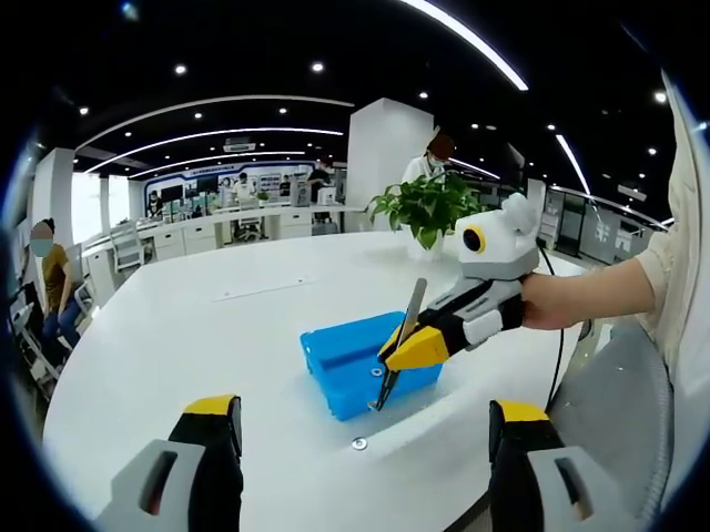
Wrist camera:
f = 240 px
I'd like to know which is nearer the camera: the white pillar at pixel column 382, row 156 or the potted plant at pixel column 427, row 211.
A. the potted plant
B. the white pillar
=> A
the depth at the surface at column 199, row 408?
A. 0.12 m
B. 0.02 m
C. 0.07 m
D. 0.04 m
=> C
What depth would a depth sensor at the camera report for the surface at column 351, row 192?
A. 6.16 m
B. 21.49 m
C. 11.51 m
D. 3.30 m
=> D
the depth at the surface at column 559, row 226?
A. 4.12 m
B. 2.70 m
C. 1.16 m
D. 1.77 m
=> A
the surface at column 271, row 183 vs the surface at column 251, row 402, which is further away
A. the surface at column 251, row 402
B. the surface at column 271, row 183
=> B
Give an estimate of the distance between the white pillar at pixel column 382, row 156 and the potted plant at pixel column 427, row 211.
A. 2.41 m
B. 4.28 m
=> A
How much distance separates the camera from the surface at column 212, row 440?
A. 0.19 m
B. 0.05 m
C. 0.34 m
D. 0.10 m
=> B
